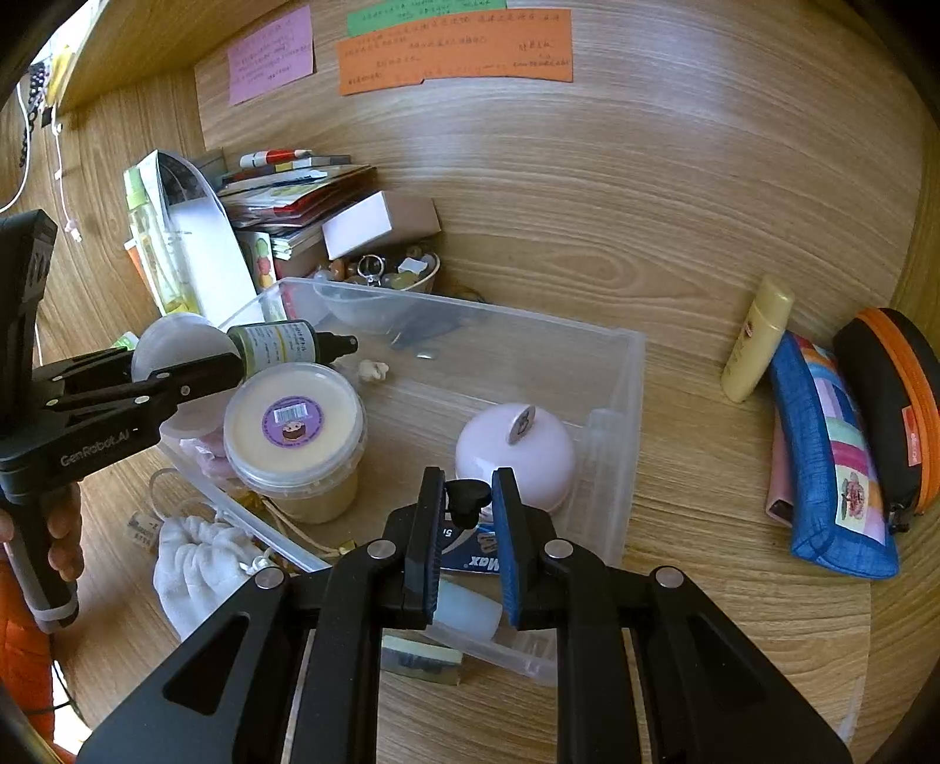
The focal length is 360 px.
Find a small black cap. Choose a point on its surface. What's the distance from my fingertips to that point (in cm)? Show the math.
Where the fingertips would meet: pixel (467, 490), depth: about 12.9 cm
Small black cap: pixel (467, 497), depth: about 11.8 cm
Forward = object depth - fingertip depth = 11.8 - 12.9 = -1.1 cm
Right of the fingertips: about 0.0 cm
Down from the fingertips: about -0.1 cm
Distance = sqrt(forward^2 + right^2 + down^2) = sqrt((-1.1)^2 + 0.0^2 + (-0.1)^2) = 1.1 cm
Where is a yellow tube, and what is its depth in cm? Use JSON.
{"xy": [755, 341], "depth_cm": 20.0}
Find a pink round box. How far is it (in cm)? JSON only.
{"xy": [517, 453], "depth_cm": 16.3}
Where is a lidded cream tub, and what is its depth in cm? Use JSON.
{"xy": [292, 424], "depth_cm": 14.7}
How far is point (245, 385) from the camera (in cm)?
15.3
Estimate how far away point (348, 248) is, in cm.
26.4
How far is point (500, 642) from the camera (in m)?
0.136
